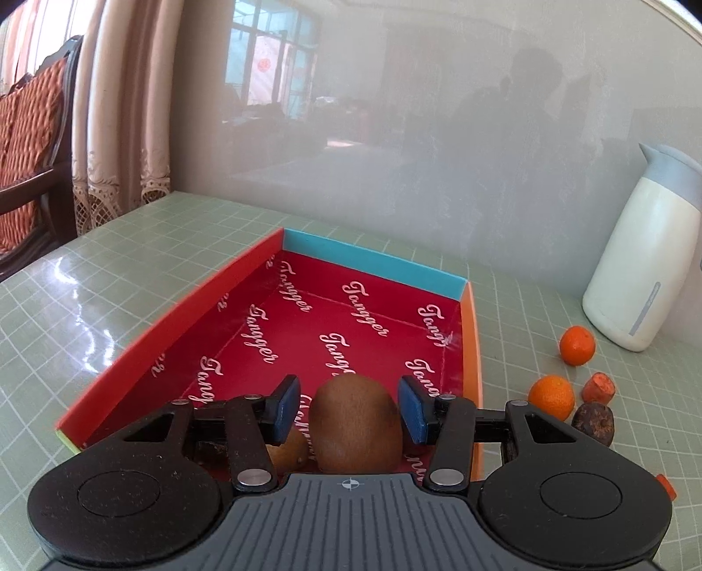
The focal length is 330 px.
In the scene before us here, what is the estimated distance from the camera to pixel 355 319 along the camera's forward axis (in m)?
0.281

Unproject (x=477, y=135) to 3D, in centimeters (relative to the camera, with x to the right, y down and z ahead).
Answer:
(17.4, -22.9, 38.2)

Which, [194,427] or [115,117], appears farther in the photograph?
[115,117]

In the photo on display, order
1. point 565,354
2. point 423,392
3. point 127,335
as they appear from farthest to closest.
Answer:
point 565,354
point 127,335
point 423,392

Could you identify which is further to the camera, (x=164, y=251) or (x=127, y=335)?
(x=164, y=251)

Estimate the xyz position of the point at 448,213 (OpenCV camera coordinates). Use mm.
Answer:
(141, -129, 447)

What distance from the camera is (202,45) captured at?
0.410 m

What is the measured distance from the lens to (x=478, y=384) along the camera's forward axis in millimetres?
157

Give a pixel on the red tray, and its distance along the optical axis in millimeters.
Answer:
(176, 326), 167 millimeters

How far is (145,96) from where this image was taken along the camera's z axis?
0.409 m

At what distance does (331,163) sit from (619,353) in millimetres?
486

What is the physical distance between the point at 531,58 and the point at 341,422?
485 mm

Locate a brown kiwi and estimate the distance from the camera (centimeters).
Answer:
(357, 425), 14.3 centimeters

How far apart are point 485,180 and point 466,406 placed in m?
0.404

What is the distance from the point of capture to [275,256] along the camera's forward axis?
277mm

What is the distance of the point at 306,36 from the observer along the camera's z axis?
374 mm

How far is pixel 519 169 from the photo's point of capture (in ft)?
1.260

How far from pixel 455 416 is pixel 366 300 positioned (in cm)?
20.5

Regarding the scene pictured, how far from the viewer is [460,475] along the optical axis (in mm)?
61

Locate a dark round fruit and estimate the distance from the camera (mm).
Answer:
[592,422], 183 mm
